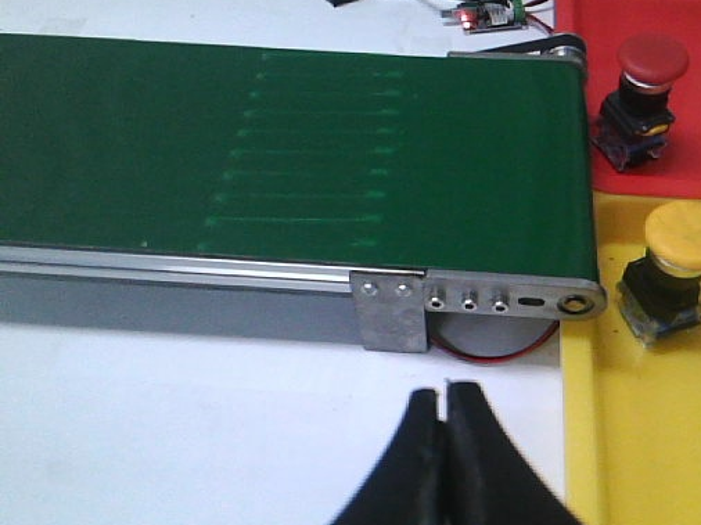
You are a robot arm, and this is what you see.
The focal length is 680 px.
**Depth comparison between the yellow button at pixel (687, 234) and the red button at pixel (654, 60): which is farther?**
The red button

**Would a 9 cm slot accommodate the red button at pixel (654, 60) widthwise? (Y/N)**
Y

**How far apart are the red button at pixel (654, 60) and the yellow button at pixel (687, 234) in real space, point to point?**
Around 11.8 cm

